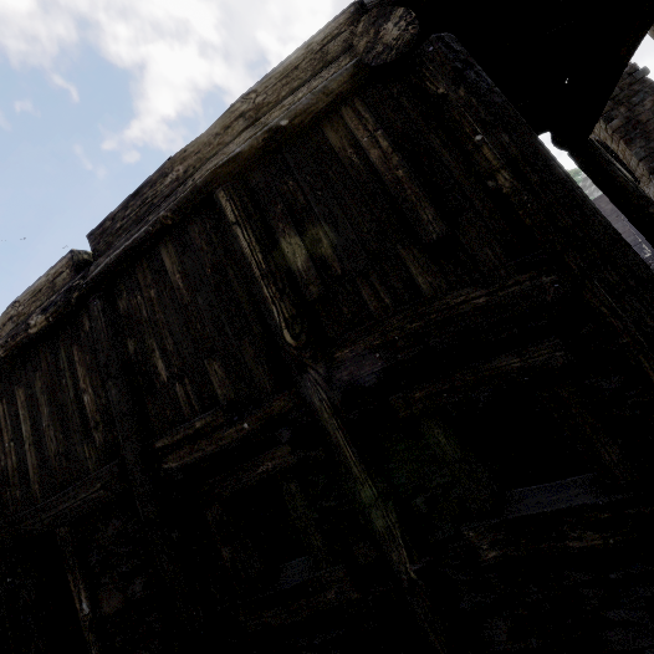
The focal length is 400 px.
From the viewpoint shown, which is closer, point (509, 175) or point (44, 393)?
point (509, 175)

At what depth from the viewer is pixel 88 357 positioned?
5149mm

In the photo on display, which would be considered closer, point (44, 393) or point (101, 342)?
point (101, 342)

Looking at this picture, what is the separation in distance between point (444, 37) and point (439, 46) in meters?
0.12

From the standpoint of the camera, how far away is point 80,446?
5180 mm

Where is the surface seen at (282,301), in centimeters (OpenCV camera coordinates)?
(-43, -26, 385)

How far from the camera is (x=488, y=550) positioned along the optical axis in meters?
3.14

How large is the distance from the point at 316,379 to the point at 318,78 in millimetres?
2894

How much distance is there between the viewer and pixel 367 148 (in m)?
3.55

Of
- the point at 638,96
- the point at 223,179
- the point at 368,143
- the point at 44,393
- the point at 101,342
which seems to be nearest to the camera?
the point at 368,143

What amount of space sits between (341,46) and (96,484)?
221 inches

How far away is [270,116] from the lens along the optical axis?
3.97 metres

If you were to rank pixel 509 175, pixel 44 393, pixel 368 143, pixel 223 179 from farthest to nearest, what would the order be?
1. pixel 44 393
2. pixel 223 179
3. pixel 368 143
4. pixel 509 175

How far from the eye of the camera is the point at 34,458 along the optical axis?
18.3 feet

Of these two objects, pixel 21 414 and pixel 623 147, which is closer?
pixel 21 414

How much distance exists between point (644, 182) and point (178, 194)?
2108cm

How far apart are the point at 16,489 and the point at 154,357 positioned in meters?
3.23

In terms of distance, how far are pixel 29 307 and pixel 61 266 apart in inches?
34.4

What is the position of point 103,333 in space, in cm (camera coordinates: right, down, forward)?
(-275, 7, 487)

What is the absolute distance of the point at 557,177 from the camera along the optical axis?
2.92 m

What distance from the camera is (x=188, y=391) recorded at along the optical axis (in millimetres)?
4460

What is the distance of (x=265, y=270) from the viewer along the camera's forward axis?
3.92 meters

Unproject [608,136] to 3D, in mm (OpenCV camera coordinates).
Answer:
(12755, -8703, 17731)
